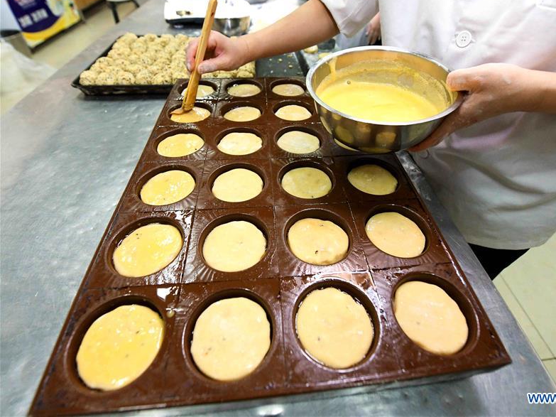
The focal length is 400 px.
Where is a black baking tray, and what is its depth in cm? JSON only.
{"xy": [260, 69], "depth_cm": 107.8}
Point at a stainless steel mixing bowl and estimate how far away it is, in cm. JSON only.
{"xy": [373, 128], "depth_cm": 51.1}
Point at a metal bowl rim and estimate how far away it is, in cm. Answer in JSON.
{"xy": [375, 122], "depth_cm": 50.1}
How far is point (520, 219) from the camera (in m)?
0.69
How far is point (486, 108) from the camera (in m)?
0.53
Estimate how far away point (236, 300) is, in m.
0.52
